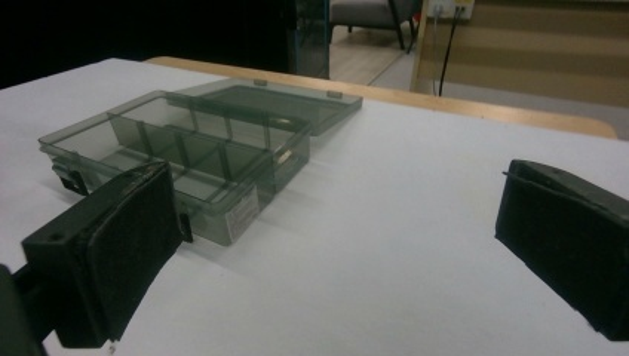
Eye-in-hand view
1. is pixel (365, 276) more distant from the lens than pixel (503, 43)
No
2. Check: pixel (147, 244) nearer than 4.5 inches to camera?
Yes
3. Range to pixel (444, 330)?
6.7 inches
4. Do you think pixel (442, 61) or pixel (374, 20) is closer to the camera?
Pixel (442, 61)
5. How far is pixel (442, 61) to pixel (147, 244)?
61.0 inches
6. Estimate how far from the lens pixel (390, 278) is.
7.8 inches
